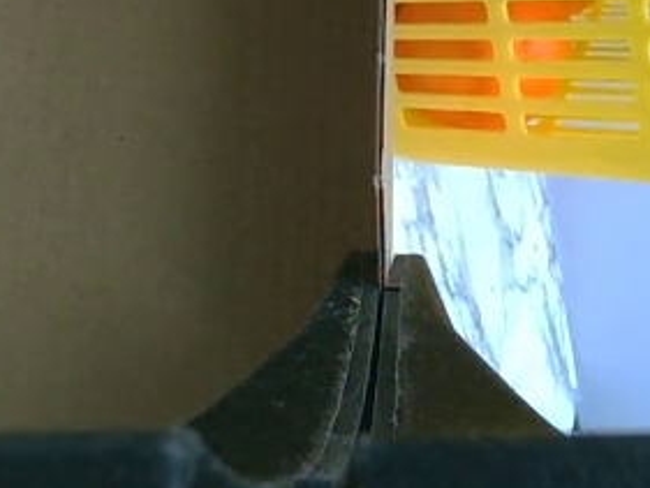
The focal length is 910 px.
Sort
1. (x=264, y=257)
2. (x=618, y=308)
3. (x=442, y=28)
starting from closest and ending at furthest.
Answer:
(x=264, y=257) → (x=442, y=28) → (x=618, y=308)

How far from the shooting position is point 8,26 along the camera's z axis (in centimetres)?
19.2

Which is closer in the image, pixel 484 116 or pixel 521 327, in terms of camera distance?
pixel 484 116

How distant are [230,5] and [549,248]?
1.783 ft

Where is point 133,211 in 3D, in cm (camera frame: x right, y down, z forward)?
(-3.8, -0.7, 18.7)

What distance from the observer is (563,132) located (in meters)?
0.33

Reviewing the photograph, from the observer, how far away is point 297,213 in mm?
181

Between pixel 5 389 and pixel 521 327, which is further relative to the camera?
pixel 521 327

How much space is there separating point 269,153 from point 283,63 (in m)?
0.02

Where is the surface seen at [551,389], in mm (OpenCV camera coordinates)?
(171, 110, 684)

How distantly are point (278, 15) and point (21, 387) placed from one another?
9.0 cm

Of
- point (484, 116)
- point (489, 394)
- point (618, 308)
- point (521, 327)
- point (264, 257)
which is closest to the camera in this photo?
point (489, 394)

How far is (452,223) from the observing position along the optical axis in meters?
0.47

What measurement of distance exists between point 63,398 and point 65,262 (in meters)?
0.03

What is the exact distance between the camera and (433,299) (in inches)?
4.76

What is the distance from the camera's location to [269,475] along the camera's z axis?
7.0 cm

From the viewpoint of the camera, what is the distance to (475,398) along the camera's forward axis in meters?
0.09

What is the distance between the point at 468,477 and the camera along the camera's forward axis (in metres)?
0.03

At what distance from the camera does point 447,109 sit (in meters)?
0.35

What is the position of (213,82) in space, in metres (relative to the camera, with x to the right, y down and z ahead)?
(-0.022, -0.033, 0.184)

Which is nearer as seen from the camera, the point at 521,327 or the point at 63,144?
the point at 63,144

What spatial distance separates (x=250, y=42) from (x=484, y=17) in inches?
6.06

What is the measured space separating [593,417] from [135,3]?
695 mm
